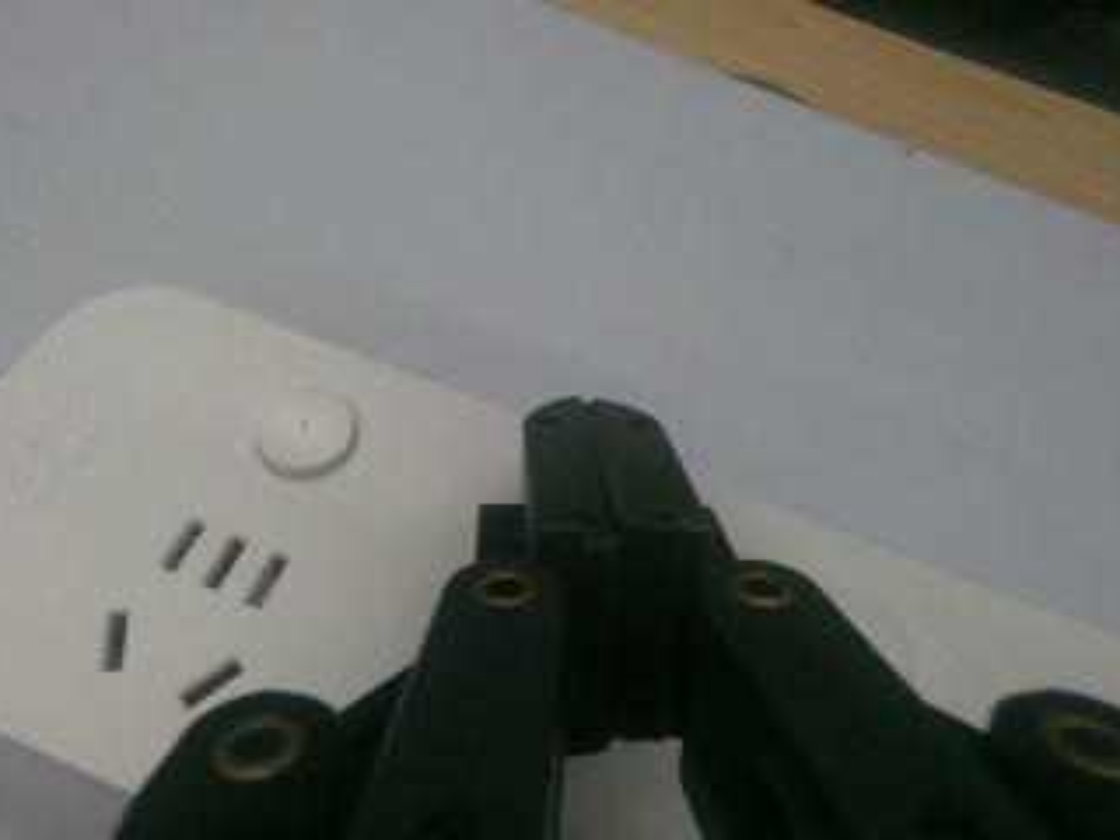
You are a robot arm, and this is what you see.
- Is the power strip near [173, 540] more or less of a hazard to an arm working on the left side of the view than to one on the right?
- more
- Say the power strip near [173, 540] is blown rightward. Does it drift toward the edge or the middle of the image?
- the middle
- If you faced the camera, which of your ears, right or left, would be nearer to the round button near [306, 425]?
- right
